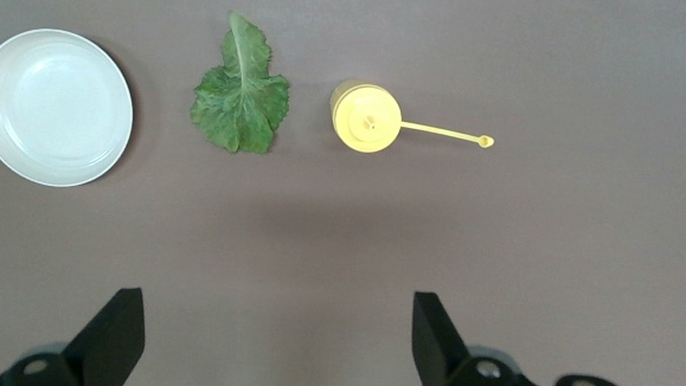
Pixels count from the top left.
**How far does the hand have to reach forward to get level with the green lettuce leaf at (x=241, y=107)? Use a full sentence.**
The forward offset of the green lettuce leaf at (x=241, y=107) from the gripper's fingertips along the gripper's pointing direction is 416 millimetres.

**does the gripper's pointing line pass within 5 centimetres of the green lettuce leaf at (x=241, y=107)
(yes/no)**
no

